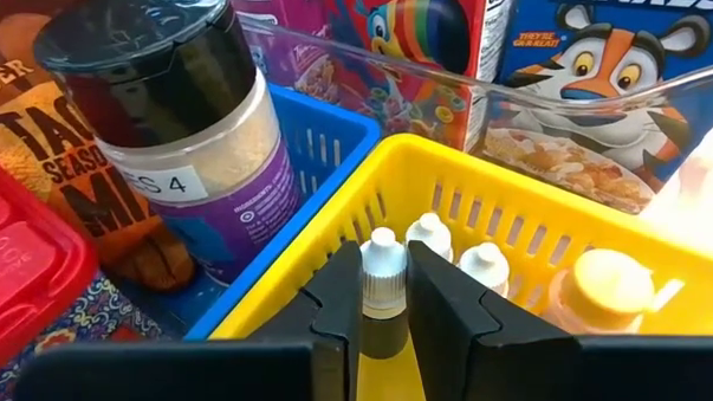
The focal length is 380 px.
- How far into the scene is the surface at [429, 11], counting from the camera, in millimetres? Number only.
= 136
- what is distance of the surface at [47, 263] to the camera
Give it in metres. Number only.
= 0.081
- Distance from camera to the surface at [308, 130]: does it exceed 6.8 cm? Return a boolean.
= True
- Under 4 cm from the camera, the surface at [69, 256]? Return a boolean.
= False
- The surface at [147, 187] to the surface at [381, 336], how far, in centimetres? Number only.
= 7.4
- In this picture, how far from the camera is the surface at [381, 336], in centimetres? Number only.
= 10.8
